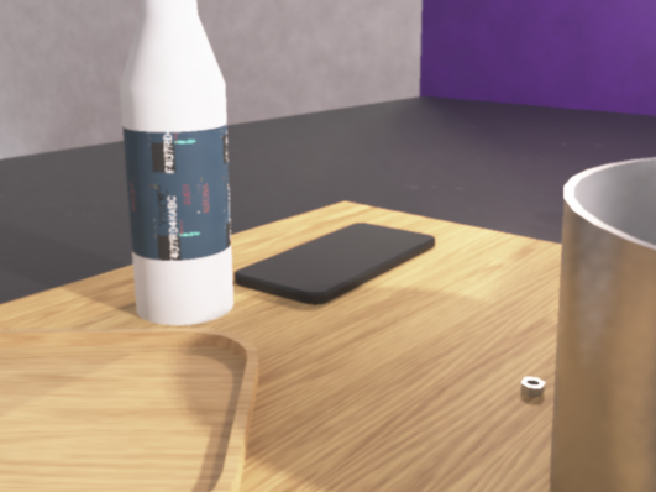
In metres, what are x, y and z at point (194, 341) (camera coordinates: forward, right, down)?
(0.423, -0.073, 0.052)

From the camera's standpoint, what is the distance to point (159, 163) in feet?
1.41

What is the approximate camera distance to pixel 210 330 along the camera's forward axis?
423 mm

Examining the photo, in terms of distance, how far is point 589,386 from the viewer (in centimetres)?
25.5

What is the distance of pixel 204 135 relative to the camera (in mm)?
432

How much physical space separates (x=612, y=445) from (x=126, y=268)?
39.0 centimetres

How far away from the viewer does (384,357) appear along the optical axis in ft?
1.36

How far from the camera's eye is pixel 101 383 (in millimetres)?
380

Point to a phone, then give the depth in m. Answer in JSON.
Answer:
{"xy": [334, 262], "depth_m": 0.541}

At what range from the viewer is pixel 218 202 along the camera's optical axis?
45.0 centimetres

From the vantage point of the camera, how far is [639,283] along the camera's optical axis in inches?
8.83

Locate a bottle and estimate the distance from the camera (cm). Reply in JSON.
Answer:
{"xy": [174, 139], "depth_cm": 42.5}

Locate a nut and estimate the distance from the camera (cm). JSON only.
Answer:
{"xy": [533, 387], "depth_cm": 37.3}

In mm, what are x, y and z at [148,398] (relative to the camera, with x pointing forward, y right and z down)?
(366, -85, 72)
